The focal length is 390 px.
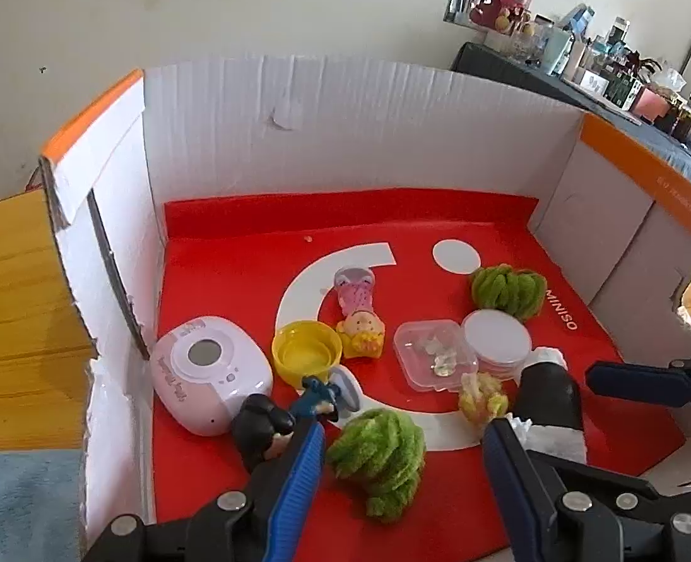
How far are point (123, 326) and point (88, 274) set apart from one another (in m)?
0.040

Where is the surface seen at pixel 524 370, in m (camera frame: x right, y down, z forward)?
(0.082, 0.040, 0.161)

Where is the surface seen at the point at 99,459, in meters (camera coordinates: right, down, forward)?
(-0.077, 0.050, 0.091)

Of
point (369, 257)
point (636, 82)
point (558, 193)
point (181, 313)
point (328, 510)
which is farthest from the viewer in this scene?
point (636, 82)

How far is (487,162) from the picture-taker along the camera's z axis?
23.8 cm

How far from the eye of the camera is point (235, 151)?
0.199 meters

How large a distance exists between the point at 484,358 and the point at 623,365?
0.070m

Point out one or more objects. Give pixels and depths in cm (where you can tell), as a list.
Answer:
- dark-haired figurine (271, 428): 12.3 cm
- yellow cup (307, 349): 16.8 cm
- cardboard box (340, 131): 20.8 cm
- clear plastic box (435, 352)
- doll (362, 321): 16.9 cm

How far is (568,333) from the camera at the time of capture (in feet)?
0.654

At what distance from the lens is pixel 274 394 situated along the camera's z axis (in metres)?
0.156

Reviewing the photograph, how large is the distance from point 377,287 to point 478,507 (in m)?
0.125

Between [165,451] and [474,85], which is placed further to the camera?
[474,85]

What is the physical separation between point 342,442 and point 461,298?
0.127 meters

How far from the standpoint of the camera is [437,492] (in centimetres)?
12.8

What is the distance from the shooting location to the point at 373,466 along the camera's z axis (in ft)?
0.368

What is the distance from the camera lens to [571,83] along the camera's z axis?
90.0cm

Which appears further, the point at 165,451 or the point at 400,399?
the point at 400,399

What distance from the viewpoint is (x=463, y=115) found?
0.704 feet
